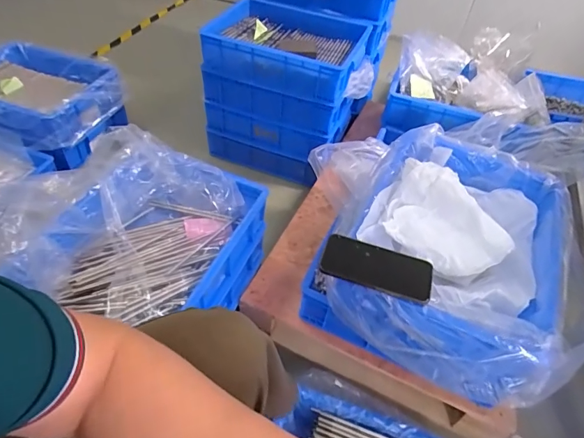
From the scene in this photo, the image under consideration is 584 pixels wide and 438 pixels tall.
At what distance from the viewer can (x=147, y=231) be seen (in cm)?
82.6

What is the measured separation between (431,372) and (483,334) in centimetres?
9.2

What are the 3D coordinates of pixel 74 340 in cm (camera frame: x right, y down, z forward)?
(-15.3, 8.5, 29.2)

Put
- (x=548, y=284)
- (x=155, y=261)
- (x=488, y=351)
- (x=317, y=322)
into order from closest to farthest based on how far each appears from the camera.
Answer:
1. (x=488, y=351)
2. (x=548, y=284)
3. (x=155, y=261)
4. (x=317, y=322)

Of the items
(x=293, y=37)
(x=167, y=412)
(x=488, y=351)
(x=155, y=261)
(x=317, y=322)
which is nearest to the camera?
(x=167, y=412)

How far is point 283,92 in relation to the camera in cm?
106.4

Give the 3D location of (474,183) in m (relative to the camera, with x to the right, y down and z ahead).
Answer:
(0.375, -0.074, 0.838)

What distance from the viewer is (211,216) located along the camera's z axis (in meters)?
0.851

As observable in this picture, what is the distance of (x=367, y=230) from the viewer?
66.5 cm

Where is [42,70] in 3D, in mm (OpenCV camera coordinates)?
(-854, -509, 1366)

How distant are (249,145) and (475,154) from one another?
0.671 m

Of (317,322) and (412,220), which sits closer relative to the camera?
(412,220)

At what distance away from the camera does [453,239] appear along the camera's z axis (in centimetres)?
70.2

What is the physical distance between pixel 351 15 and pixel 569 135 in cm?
64.0

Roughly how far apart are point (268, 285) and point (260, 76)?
1.785ft

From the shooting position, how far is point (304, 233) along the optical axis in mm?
1021

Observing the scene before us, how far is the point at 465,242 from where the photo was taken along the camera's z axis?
695 millimetres

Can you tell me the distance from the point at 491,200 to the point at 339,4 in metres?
0.724

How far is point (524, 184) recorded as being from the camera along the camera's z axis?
0.790 metres

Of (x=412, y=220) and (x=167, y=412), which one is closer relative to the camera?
(x=167, y=412)

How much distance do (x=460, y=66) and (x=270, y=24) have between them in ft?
1.750

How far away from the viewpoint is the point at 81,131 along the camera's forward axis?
1.161 meters

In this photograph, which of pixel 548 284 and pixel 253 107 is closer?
pixel 548 284
